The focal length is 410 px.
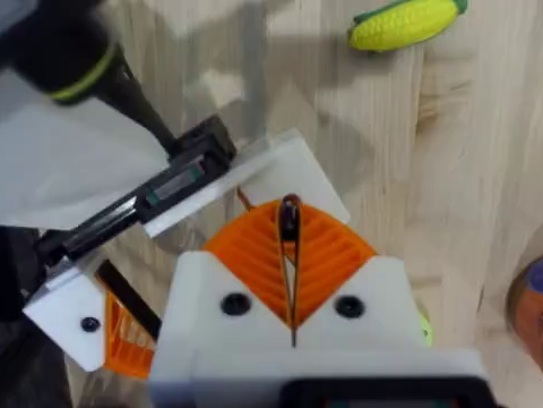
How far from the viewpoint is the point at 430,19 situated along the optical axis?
0.312 metres

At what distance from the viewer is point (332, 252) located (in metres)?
0.167

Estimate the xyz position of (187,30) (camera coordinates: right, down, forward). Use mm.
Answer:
(-70, -145, 344)

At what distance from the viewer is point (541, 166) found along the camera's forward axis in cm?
38.7

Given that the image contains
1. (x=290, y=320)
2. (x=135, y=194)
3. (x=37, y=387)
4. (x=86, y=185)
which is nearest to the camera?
(x=290, y=320)

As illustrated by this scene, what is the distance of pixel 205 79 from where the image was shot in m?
0.358

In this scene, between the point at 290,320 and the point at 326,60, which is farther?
the point at 326,60

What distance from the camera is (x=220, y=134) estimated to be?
20.0 cm

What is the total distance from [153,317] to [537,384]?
464mm

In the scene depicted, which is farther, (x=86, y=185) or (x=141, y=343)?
(x=141, y=343)

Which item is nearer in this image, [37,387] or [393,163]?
[393,163]

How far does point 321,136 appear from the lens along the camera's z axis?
0.376 meters

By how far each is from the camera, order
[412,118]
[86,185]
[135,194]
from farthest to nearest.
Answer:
[412,118] > [135,194] > [86,185]

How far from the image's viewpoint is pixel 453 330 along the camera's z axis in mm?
448

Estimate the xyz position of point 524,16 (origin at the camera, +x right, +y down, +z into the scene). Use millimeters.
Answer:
(214, -159, 342)

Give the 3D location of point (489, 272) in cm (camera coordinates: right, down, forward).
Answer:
(22.6, 7.1, 42.4)

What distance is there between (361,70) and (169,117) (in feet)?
0.570

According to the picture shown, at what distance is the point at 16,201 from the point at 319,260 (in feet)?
0.370

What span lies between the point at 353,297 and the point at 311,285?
19 mm

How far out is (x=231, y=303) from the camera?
0.138 m

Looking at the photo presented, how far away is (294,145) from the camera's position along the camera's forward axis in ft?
0.631

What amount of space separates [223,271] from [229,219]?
25.5 cm

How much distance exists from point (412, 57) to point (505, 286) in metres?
0.258
